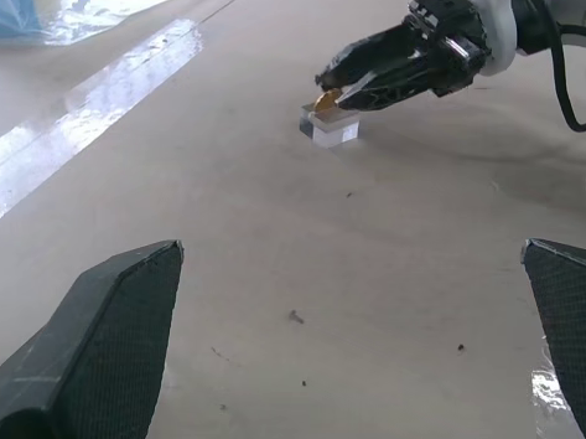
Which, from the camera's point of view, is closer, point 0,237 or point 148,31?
point 0,237

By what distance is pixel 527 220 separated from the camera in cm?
26.4

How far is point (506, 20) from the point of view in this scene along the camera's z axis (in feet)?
0.932

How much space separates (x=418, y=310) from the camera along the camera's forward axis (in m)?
0.213

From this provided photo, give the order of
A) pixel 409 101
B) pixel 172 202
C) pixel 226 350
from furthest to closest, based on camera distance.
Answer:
pixel 409 101, pixel 172 202, pixel 226 350

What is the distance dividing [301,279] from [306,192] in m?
0.069

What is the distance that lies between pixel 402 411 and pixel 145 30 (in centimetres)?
41.3

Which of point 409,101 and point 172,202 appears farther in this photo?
point 409,101

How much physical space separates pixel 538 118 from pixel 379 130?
11.8 cm

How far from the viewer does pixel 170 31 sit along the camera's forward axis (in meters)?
0.456

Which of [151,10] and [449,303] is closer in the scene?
[449,303]

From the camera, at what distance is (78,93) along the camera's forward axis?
368 millimetres

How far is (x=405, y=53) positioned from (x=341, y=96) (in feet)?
0.158

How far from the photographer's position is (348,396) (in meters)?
0.180

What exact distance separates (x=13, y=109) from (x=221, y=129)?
150 millimetres

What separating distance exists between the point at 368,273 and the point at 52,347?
18.1 centimetres

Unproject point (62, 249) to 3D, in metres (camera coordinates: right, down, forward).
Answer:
(-0.112, 0.015, 0.241)

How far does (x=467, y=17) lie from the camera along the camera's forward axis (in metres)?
0.291

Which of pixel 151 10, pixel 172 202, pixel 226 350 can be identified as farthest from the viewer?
pixel 151 10

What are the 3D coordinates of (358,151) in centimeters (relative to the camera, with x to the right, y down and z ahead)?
(4.2, -4.3, 31.2)

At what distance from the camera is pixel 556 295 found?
8.7 cm

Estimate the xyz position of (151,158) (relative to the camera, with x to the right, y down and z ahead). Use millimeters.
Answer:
(-87, -38, 305)

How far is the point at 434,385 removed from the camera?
183 millimetres
